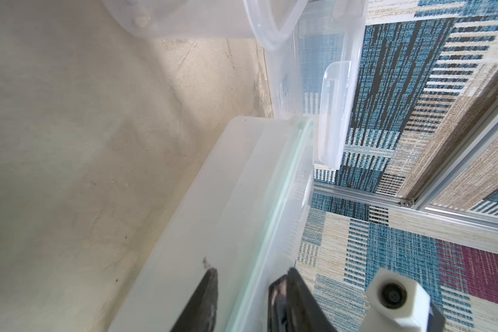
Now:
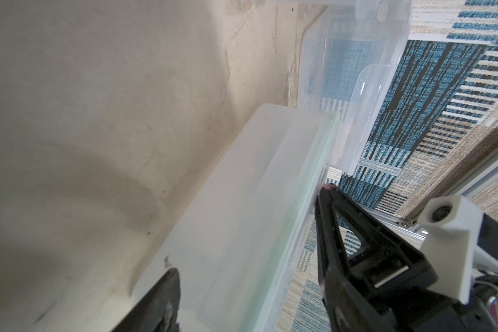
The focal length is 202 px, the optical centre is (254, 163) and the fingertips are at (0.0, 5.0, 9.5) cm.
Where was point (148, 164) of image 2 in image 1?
[101, 217]
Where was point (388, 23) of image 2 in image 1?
[344, 19]
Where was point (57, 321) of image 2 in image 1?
out of view
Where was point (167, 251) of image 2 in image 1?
[140, 292]
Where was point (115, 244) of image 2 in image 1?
[77, 302]
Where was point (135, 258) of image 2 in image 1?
[105, 307]
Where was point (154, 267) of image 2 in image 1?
[128, 312]
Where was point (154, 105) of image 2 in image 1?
[95, 161]
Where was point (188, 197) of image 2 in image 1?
[158, 234]
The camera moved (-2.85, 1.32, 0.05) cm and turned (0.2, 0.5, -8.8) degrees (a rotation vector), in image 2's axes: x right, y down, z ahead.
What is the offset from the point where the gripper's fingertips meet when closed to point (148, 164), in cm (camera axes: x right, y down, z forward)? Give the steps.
Match in image 1: (101, 217)
Lens distortion: small
With the camera's turn undone = (101, 217) rotated by (-0.2, -0.5, 8.8) degrees = (92, 194)
Parallax in x = 92 - 148 = -56 px
Pixels from centre = 92 - 254 = -162 px
Depth = (focal length * move right - pixels from centre * move ahead) / parallax = (202 * (-2.85) - (-162) * 0.05) / (-56) = (-575.7 - (-8.1)) / (-56) = -567.6 / (-56) = 10.1 cm
Right of the camera = (x - centre x) * depth / focal length = (148 - 254) * 10.1 / 202 = -5.3 cm
Down from the camera = (y - centre y) * depth / focal length = (164 - 163) * 10.1 / 202 = 0.0 cm
From the fingertips = (right, down, depth) - fingertips = (-5.3, 0.0, 10.1) - (0.0, 5.0, 9.5) = (-5.3, -5.0, 0.6) cm
Would closing now pinch that exact spot? no
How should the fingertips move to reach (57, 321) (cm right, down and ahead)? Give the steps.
Match in image 1: out of view, so can't triangulate
Depth by eye ≈ 8.1 cm
Right of the camera ≈ -7.9 cm
Down from the camera ≈ 6.0 cm
From the fingertips = (right, down, depth) - fingertips = (-7.9, 6.0, 8.1) - (0.0, 5.0, 9.5) = (-7.9, 1.0, -1.4) cm
Would closing now pinch that exact spot? no
